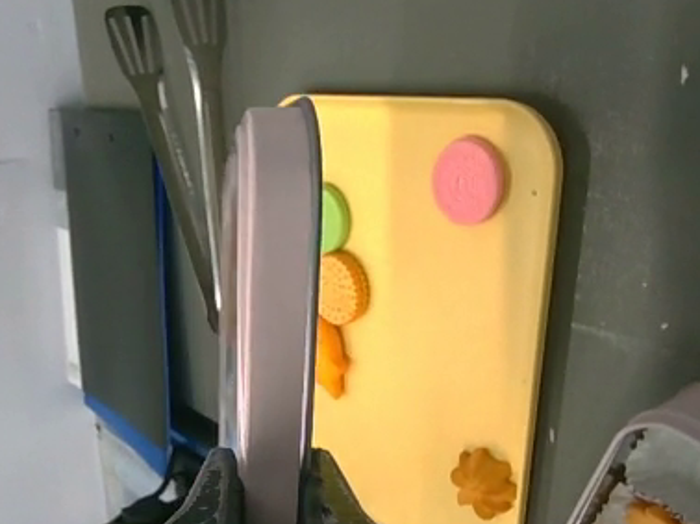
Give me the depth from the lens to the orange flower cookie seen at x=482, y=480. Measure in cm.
42.3 centimetres
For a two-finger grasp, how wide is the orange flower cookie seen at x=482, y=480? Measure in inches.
1.5 inches
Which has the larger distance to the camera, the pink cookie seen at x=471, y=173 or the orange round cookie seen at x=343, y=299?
the orange round cookie
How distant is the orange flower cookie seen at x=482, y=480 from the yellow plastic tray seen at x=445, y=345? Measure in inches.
3.2 inches
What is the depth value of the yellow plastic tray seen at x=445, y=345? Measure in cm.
43.0 centimetres
